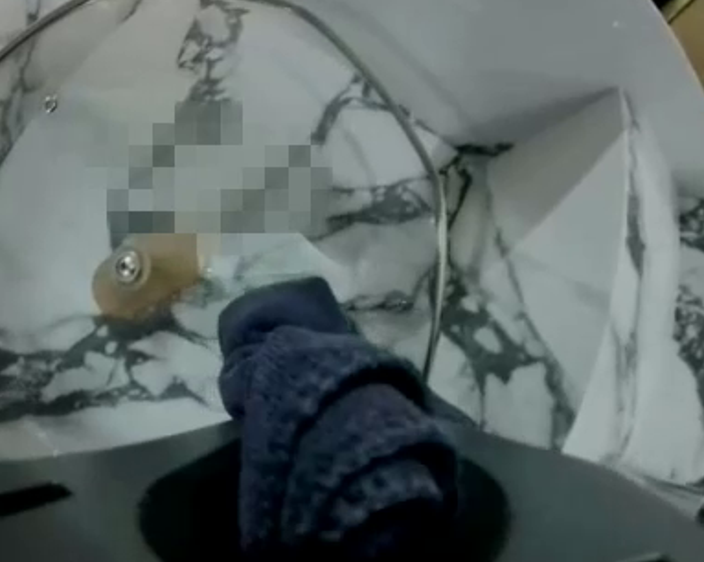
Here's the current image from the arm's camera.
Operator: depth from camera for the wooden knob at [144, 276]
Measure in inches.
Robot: approximately 5.4 inches
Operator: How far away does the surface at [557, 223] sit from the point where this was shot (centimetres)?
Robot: approximately 11.3 centimetres
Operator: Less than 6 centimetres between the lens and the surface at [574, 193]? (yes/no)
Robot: no
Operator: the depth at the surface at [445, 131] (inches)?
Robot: approximately 8.1 inches
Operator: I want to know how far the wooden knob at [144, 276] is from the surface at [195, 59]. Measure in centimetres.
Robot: approximately 16.2 centimetres
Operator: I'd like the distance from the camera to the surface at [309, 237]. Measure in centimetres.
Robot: approximately 17.6 centimetres
